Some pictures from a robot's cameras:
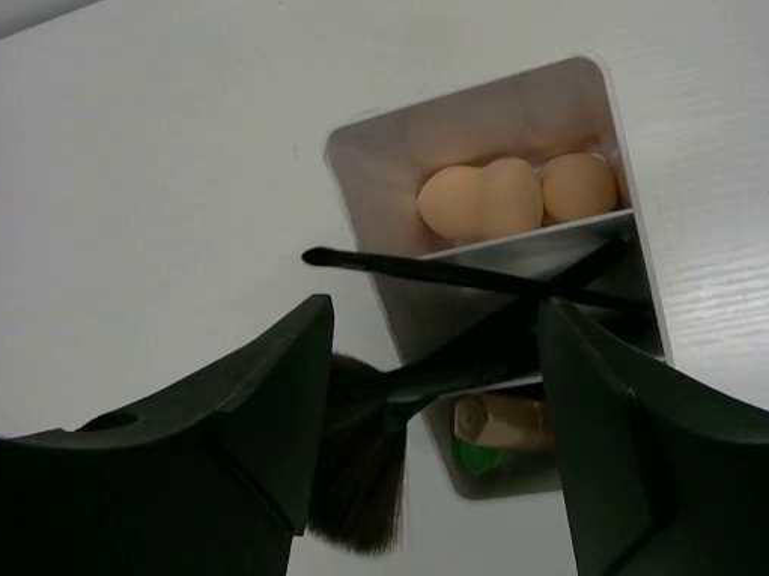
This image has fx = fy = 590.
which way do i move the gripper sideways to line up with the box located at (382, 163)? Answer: left
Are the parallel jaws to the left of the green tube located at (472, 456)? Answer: yes
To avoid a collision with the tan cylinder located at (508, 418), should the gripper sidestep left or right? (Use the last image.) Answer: left
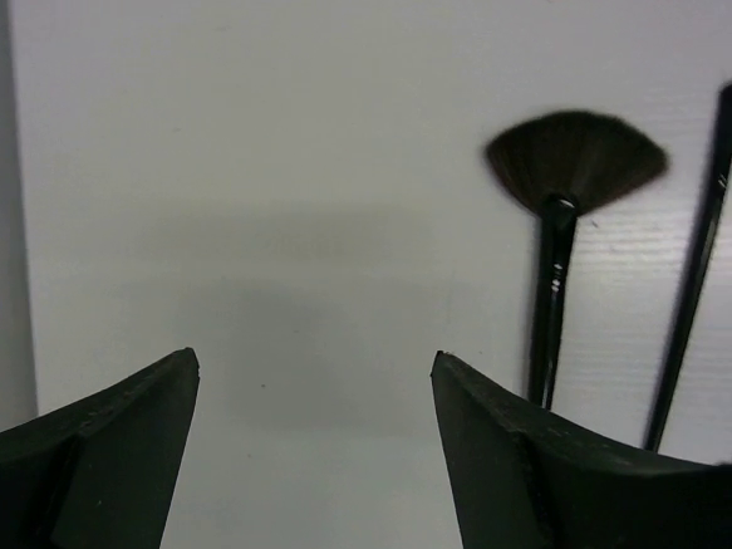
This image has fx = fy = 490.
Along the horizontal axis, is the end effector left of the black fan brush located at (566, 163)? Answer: yes
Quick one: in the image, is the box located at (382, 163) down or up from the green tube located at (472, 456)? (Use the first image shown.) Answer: up
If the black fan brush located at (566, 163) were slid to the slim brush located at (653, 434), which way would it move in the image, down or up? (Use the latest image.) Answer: down
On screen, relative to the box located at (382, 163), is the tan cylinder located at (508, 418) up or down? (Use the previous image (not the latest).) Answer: down
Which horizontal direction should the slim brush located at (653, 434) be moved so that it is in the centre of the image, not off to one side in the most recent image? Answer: left
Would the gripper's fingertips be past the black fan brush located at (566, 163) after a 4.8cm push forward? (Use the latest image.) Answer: no
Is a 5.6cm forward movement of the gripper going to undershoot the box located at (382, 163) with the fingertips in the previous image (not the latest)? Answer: yes
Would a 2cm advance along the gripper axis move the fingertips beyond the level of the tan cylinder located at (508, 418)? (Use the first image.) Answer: yes
